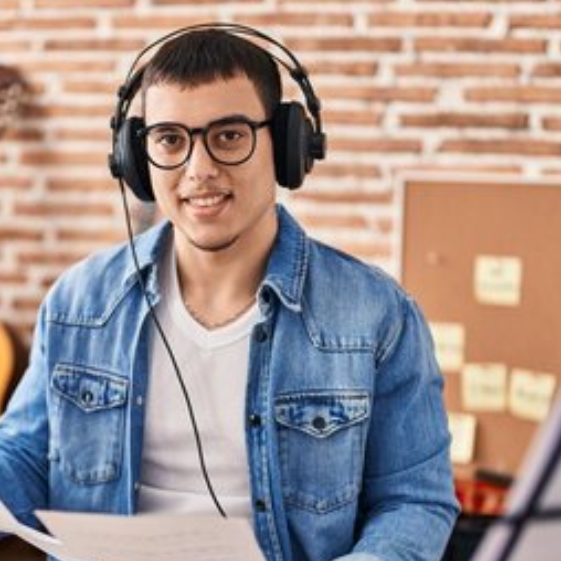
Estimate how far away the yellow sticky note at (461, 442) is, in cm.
328.3
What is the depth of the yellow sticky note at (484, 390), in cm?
325.4
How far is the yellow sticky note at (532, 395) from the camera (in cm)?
320.3
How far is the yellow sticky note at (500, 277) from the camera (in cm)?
321.1
